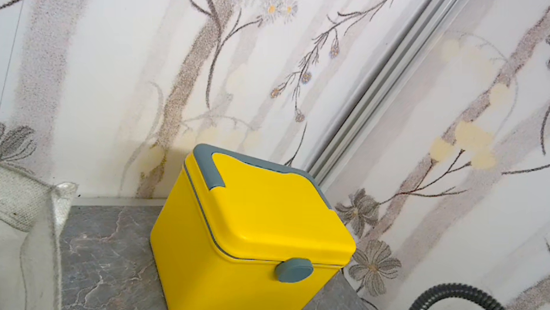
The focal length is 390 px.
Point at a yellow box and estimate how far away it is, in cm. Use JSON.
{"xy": [252, 240], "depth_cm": 39.0}
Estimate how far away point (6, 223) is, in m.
0.186
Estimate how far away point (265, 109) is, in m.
0.656
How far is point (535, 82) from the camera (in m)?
0.609
